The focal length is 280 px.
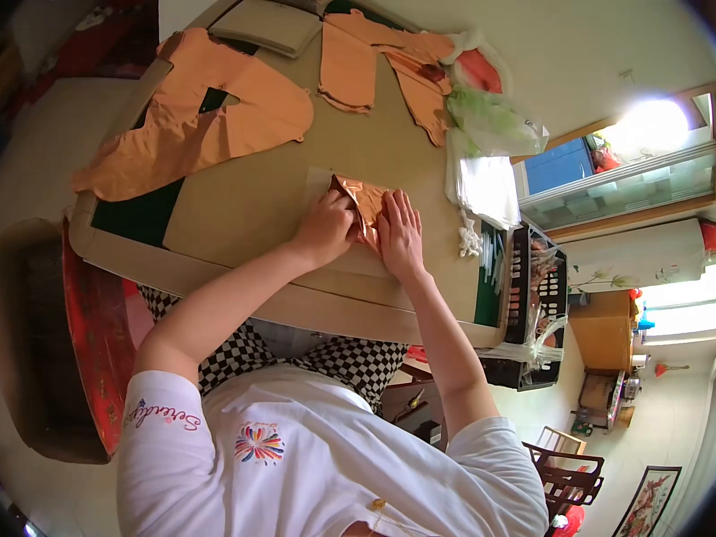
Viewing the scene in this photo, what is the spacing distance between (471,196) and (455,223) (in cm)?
8.7

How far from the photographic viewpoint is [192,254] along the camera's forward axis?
308 mm

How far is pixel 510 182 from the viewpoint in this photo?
64.6cm

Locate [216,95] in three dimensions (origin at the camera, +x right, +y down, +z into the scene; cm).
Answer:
(-23.9, -29.3, 35.3)

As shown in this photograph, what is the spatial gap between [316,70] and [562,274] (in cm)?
95.3

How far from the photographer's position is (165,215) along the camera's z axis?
31.2cm

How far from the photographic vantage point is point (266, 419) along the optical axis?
0.886 feet

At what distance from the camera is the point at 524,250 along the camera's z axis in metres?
0.65

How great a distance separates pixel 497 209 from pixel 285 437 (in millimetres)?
639

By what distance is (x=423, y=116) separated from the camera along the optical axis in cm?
56.0

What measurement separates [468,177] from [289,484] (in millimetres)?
649

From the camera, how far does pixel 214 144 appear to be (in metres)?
0.35

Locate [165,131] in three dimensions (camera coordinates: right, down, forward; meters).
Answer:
(-0.299, -0.213, 0.311)

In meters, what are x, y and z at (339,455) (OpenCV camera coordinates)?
(-0.018, 0.197, 0.241)

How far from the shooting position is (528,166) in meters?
2.23

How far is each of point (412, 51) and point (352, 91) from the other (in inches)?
12.46

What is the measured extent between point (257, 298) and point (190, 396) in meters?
0.15

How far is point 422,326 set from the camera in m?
0.43
